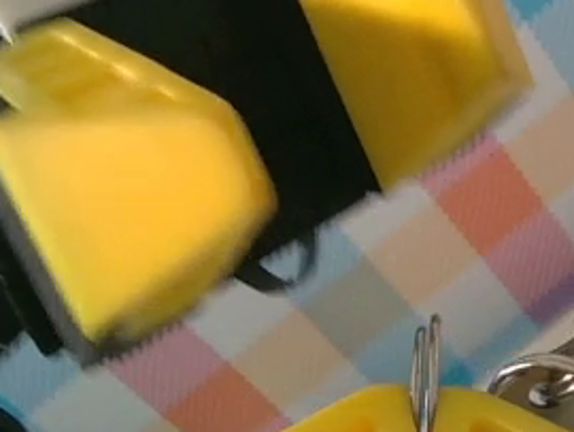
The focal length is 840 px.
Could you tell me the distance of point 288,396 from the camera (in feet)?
2.930

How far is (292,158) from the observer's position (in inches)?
7.65

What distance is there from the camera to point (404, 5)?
0.143 metres

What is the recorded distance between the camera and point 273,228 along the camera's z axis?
193mm

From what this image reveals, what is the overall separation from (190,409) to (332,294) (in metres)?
0.184

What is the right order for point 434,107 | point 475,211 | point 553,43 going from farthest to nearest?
point 475,211
point 553,43
point 434,107

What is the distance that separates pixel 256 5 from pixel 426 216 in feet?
2.159

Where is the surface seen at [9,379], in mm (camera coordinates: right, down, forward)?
(-255, 150, 846)

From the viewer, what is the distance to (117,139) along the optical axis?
0.110 metres

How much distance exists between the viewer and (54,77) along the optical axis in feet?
0.423

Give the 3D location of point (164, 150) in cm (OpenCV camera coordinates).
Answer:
(-1.5, -0.8, 10.8)

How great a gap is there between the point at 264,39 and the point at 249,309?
0.671m

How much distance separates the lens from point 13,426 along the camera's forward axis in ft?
1.682

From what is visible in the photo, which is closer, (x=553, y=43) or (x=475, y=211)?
(x=553, y=43)

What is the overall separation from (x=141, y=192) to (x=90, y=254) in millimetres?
12

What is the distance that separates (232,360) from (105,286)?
0.764m

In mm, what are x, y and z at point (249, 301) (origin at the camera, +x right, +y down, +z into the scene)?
(-34, 81, 843)

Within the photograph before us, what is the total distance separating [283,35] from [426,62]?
0.173 ft

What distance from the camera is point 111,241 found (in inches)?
4.48

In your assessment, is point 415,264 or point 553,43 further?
point 415,264

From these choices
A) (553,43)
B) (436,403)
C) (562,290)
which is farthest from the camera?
(562,290)

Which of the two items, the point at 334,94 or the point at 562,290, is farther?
the point at 562,290

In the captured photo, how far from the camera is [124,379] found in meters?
0.863
